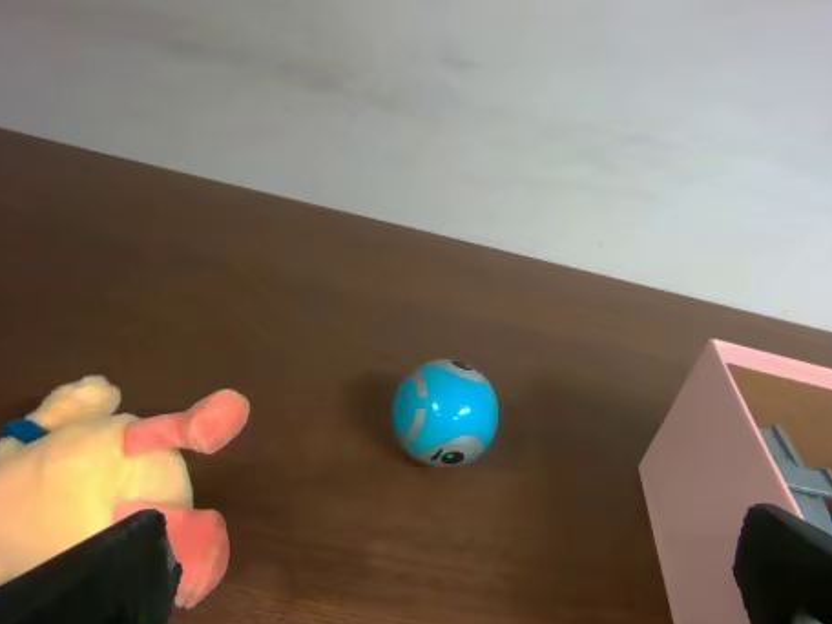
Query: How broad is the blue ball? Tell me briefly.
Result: I'd estimate 5.8 cm.
